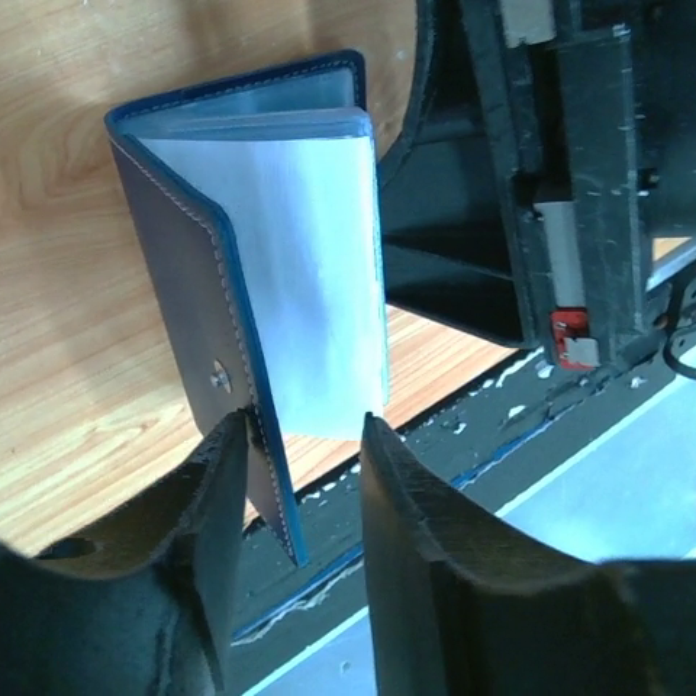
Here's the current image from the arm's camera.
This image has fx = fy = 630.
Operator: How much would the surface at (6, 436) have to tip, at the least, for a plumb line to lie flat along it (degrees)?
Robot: 90
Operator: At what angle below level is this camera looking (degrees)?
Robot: 43
